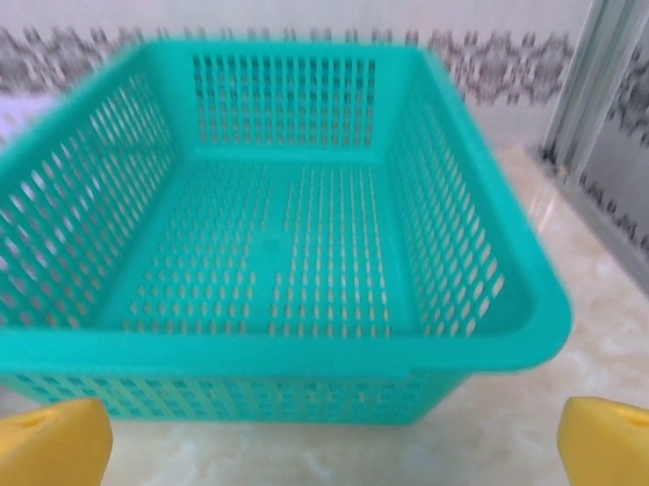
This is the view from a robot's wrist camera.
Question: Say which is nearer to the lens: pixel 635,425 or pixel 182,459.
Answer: Pixel 635,425.

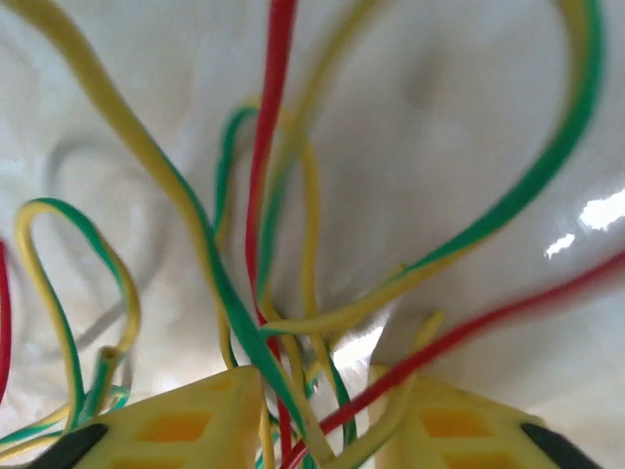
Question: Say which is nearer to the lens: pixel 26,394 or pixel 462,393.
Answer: Pixel 462,393.

